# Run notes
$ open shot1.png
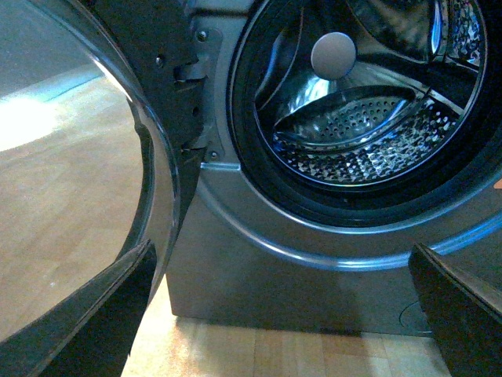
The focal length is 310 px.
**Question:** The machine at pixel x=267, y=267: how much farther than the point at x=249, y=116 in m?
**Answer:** About 0.136 meters.

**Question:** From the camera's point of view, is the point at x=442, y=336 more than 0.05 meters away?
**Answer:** Yes

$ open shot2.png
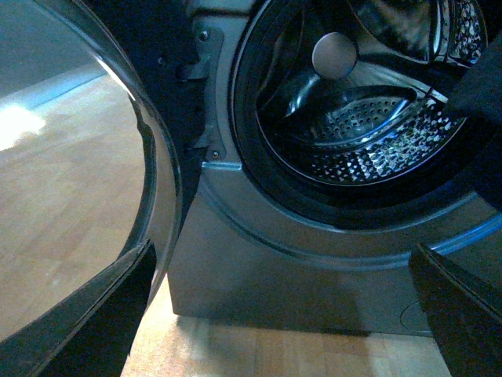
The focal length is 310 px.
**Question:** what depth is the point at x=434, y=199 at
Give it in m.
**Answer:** Estimated at 0.460 meters.

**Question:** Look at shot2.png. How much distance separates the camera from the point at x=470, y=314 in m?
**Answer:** That's 0.073 meters.

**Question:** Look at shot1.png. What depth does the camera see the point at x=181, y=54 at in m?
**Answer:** Close to 0.311 meters.

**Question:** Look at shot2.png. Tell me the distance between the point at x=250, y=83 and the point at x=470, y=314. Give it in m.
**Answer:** It's about 0.343 meters.

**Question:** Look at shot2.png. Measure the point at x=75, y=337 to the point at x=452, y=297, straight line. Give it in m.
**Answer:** About 0.088 meters, straight-line.

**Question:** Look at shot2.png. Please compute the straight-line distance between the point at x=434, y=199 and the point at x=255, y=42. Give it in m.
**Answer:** Approximately 0.340 meters.

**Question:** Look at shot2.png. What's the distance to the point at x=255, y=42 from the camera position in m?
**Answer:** 0.346 meters, roughly.

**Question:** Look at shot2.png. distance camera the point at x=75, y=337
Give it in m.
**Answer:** Its depth is about 0.062 meters.

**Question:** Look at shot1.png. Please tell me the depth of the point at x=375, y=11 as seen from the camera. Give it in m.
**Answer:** The camera is 0.665 meters from the point at x=375, y=11.

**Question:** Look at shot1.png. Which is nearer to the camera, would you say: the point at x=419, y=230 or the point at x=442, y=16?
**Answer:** The point at x=419, y=230, by the look of it.

